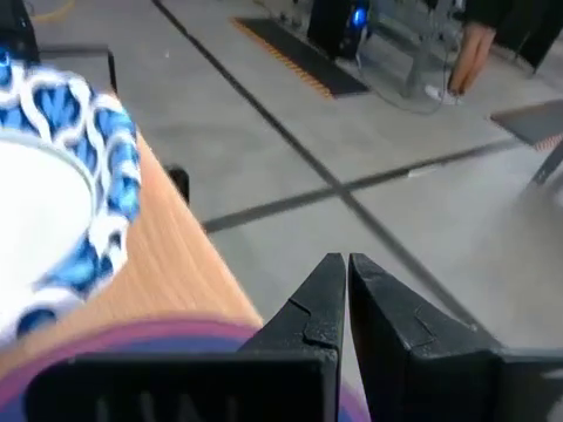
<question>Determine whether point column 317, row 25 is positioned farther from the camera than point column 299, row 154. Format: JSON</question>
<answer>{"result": true}</answer>
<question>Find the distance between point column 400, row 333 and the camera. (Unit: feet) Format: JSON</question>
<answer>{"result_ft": 0.2}</answer>
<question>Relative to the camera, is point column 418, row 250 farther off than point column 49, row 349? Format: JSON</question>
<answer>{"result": true}</answer>
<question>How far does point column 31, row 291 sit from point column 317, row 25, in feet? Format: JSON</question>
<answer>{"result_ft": 11.3}</answer>
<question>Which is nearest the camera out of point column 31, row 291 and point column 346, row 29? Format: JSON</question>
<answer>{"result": "point column 31, row 291"}</answer>
